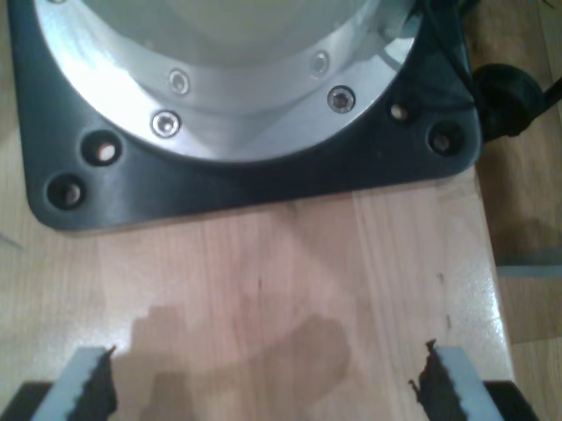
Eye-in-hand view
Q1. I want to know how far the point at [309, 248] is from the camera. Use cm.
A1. 17.7

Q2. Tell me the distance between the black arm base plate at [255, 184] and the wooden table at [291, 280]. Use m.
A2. 0.036

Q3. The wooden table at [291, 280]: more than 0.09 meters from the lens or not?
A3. yep

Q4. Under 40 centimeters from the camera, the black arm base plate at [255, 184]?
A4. yep

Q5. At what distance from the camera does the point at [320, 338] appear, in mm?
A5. 175

